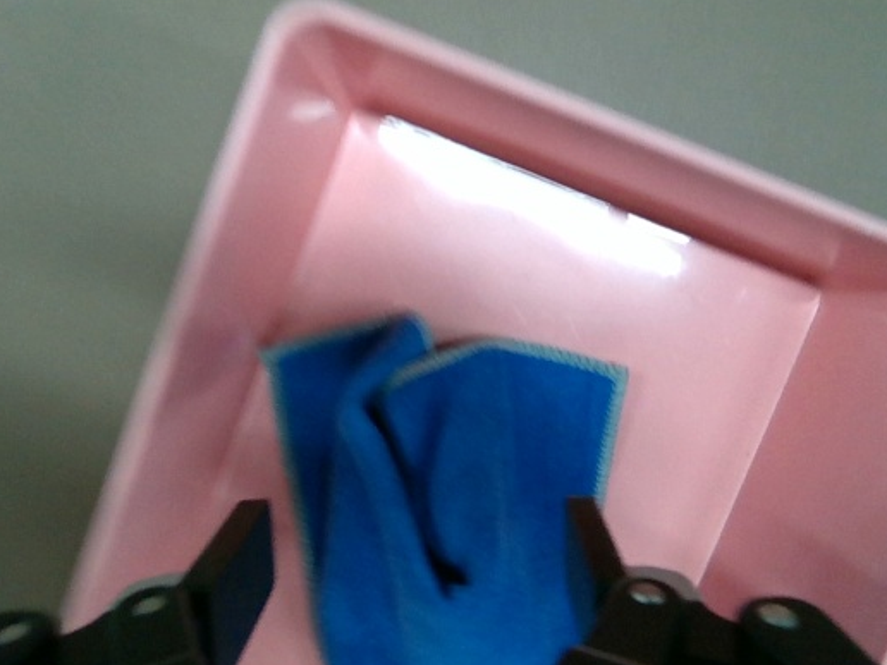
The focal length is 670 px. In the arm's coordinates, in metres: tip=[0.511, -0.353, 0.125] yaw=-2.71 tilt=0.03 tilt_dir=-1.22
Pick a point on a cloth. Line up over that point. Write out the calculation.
Cloth: pixel (437, 463)
Spot straight below the gripper: (431, 415)
Offset right in the picture ≈ 0.001 m
Offset up in the picture ≈ -0.018 m
Picture right, in the arm's axes = (cos(yaw), sin(yaw)) = (cos(-2.71), sin(-2.71)) = (-0.908, -0.418)
Picture up, in the arm's axes = (-sin(yaw), cos(yaw)) = (0.418, -0.908)
Move = offset right × picture right + offset up × picture up = 0.001 × (-0.908, -0.418) + (-0.018) × (0.418, -0.908) = (-0.008, 0.016) m
Target = tip + move = (0.511, -0.353) + (-0.008, 0.016) = (0.503, -0.337) m
Length of the move = √((-0.008)² + 0.016²) = 0.018 m
Lined up to begin with (within 0.02 m)? 0.018 < 0.02, so yes
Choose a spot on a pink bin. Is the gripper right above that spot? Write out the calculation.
Pink bin: pixel (815, 353)
Spot straight below the gripper: (431, 415)
Offset right in the picture ≈ 0.164 m
Offset up in the picture ≈ 0.014 m
Picture right, in the arm's axes = (cos(yaw), sin(yaw)) = (cos(-2.71), sin(-2.71)) = (-0.908, -0.418)
Picture up, in the arm's axes = (-sin(yaw), cos(yaw)) = (0.418, -0.908)
Move = offset right × picture right + offset up × picture up = 0.164 × (-0.908, -0.418) + 0.014 × (0.418, -0.908) = (-0.143, -0.081) m
Target = tip + move = (0.511, -0.353) + (-0.143, -0.081) = (0.368, -0.434) m
Length of the move = √((-0.143)² + (-0.081)²) = 0.164 m
Lined up (within 0.02 m)? 0.164 ≥ 0.02, so no
